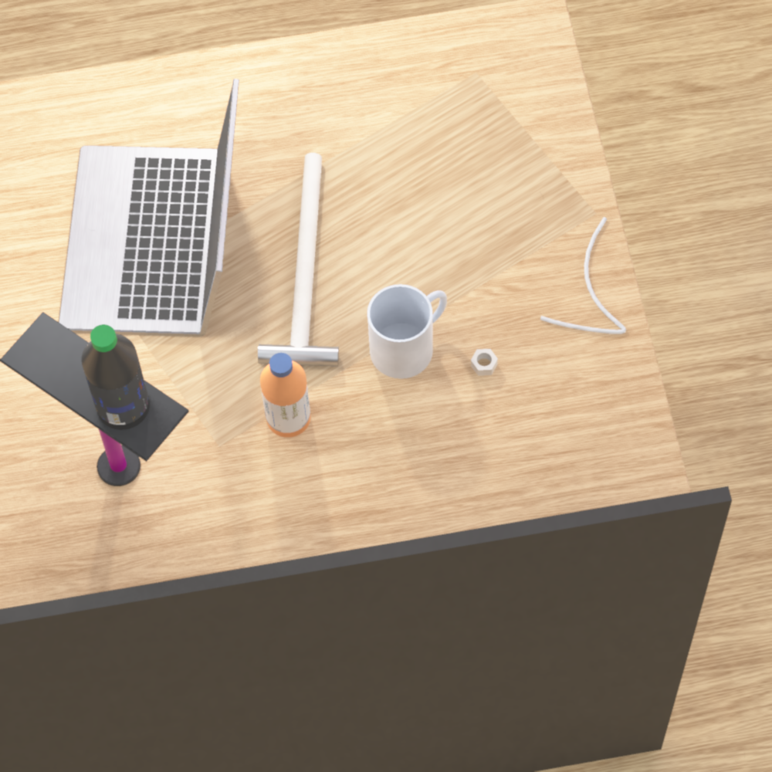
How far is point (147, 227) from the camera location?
10.592ft

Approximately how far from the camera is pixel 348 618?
9.731 feet

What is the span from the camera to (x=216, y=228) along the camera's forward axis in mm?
3078

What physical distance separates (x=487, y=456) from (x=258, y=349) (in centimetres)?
34.9

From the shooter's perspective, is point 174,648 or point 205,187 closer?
point 174,648

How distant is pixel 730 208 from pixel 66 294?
1.505 meters

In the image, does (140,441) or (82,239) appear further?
(82,239)

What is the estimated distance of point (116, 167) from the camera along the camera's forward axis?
327.5cm

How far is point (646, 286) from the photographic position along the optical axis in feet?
13.575

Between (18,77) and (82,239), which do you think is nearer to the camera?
(82,239)

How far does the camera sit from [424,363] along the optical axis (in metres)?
3.115

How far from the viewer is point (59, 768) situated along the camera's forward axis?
3.305 metres

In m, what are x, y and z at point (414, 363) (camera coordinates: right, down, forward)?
(0.039, -0.030, 3.097)

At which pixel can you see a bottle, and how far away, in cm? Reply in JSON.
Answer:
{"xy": [285, 396], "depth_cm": 298.5}

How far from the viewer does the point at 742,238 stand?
417.8cm

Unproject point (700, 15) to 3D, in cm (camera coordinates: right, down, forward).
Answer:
(60.9, -71.8, 440.0)

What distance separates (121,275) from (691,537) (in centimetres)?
88.4

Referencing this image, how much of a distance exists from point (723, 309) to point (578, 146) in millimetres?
913
